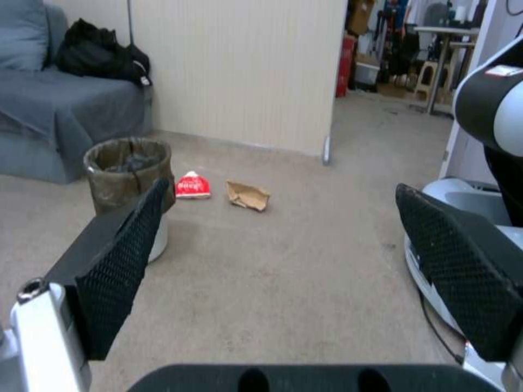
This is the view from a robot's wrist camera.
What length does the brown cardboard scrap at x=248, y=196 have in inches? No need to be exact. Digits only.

7

